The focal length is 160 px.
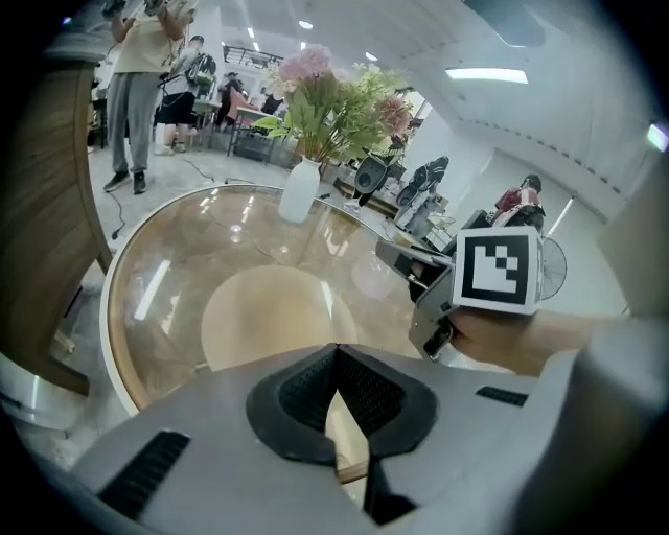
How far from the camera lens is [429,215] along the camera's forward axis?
2440 millimetres

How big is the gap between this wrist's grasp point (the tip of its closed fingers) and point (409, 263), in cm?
10.8

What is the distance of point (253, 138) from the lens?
2.006 metres

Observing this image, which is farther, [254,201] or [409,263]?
[254,201]

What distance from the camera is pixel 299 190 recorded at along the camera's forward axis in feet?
0.908

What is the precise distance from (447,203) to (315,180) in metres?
3.694

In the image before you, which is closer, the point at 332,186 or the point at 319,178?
the point at 319,178

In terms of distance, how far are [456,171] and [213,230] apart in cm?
415.3

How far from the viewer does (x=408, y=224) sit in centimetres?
276.4

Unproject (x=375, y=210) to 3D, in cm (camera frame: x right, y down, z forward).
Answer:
(78.8, -108.8, 294.1)

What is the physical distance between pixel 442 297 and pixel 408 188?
9.597 feet

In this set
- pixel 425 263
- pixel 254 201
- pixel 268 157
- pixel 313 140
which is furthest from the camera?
pixel 268 157

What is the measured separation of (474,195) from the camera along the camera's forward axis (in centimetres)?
236.9

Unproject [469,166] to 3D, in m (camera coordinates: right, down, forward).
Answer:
(2.765, -2.051, 2.332)

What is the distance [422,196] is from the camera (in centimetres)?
236.6

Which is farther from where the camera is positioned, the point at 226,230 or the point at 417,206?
the point at 417,206

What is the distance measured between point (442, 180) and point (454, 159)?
563 mm

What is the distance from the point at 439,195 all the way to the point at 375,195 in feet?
4.816

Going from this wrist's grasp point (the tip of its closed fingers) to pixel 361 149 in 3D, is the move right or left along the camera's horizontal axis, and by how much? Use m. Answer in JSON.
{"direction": "right", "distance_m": 0.038}

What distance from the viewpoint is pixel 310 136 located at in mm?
218

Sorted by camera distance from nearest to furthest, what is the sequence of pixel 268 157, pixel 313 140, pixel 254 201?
pixel 313 140 < pixel 254 201 < pixel 268 157

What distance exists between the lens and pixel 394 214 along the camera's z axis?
3181mm

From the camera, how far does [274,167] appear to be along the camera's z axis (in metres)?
2.249

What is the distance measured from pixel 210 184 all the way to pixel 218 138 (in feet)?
5.989

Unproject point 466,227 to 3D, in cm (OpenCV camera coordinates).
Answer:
(184.7, -54.6, 181.3)

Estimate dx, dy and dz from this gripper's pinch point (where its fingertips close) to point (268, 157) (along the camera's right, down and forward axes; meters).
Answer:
(-1.138, -1.883, 2.113)
